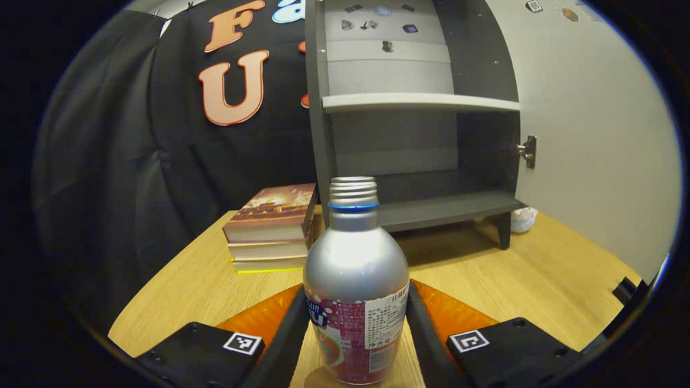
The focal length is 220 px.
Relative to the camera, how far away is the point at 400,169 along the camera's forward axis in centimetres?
60.9

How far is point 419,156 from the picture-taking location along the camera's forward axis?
597 millimetres

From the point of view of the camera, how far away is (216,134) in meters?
0.777

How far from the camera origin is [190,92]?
2.263ft

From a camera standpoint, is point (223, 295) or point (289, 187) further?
point (289, 187)

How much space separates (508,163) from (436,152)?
0.840ft

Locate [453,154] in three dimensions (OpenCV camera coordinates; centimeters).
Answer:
(32.5, -13.4, 59.4)

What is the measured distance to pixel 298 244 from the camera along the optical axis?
0.452 m

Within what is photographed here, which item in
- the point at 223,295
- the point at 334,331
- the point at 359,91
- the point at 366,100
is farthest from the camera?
the point at 359,91

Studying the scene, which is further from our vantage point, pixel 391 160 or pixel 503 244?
pixel 391 160

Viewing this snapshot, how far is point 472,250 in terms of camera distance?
0.421 m

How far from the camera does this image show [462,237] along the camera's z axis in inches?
18.80

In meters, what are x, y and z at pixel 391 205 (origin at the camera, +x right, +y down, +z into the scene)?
(0.086, 0.025, 0.405)

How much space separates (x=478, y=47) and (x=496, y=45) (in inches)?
3.15

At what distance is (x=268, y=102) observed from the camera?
72.3cm

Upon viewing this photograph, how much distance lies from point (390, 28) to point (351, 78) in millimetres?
250

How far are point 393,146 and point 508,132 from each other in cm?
31.6

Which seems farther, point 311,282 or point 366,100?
point 366,100

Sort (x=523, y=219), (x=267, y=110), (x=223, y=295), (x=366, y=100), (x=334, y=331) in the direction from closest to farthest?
(x=334, y=331) < (x=366, y=100) < (x=223, y=295) < (x=523, y=219) < (x=267, y=110)

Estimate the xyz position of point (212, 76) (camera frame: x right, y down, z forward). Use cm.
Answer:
(-57.5, -55.3, 67.2)

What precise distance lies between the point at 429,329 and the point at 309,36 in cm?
37.7

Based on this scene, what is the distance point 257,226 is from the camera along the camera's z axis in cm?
42.6

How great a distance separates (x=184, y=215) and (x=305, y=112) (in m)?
0.747
